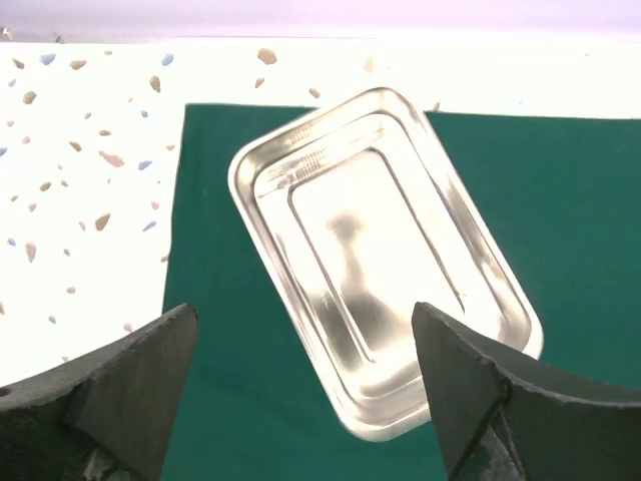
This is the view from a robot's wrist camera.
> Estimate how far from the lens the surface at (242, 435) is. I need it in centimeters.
32.8 cm
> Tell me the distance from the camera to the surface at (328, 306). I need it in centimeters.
33.4 cm
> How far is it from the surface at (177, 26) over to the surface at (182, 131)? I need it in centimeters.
10.4 cm
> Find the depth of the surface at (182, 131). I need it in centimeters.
36.2 cm
